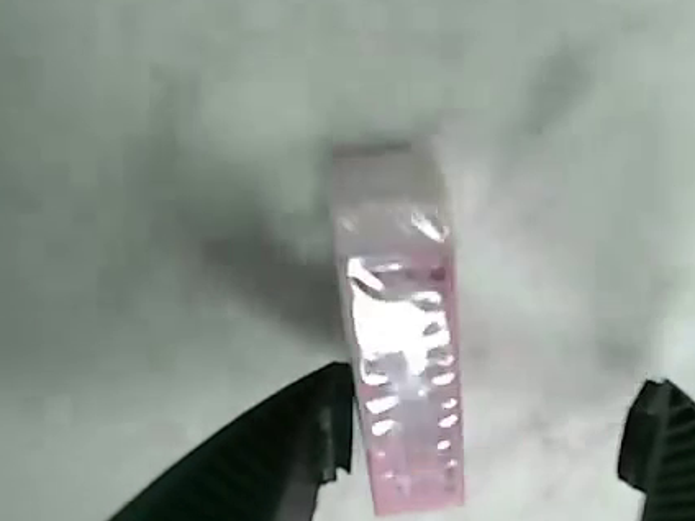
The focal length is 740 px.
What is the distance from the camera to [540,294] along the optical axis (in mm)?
130

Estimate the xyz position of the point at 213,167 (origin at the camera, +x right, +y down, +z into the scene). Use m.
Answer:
(-0.022, -0.015, 0.125)

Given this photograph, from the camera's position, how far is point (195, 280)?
13.8 centimetres

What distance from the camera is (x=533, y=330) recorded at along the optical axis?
135mm

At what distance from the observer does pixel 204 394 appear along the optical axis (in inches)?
5.95

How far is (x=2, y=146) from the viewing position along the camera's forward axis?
0.419 ft

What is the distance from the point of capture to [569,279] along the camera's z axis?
0.422 feet

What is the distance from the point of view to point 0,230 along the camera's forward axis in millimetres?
137

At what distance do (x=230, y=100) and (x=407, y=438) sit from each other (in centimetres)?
6.5

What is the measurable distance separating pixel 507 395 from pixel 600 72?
0.212 ft

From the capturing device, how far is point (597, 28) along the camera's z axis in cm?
10.7

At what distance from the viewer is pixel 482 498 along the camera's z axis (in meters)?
0.159

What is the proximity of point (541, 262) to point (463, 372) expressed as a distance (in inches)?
1.11

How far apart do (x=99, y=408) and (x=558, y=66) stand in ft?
0.369

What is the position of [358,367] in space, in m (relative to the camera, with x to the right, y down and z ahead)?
(0.002, 0.018, 0.124)

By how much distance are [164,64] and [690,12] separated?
7.8 centimetres

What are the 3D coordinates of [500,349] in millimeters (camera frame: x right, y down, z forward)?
(29, 17, 138)

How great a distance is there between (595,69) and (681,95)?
0.55 inches
